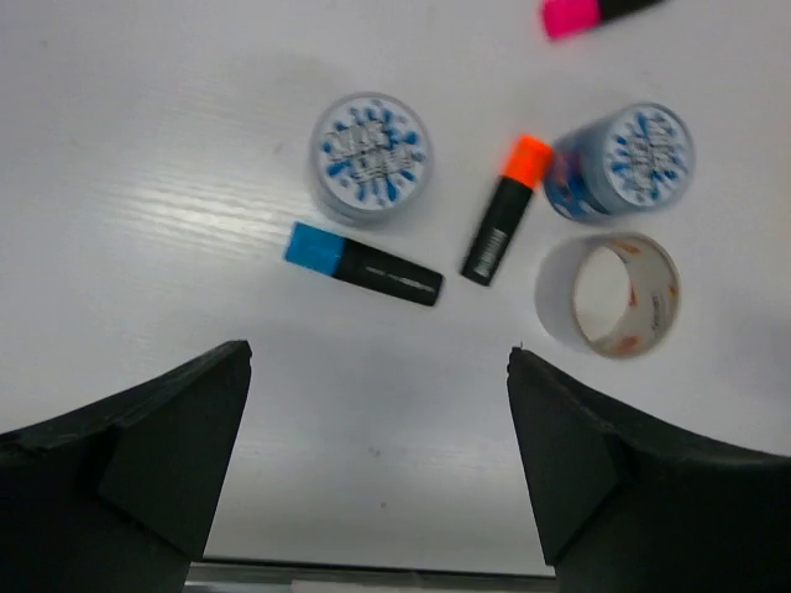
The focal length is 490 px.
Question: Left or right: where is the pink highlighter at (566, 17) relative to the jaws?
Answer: Right

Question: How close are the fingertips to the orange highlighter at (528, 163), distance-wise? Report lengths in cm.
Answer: 22.9 centimeters

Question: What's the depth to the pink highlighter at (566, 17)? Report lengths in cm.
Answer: 32.7 centimeters

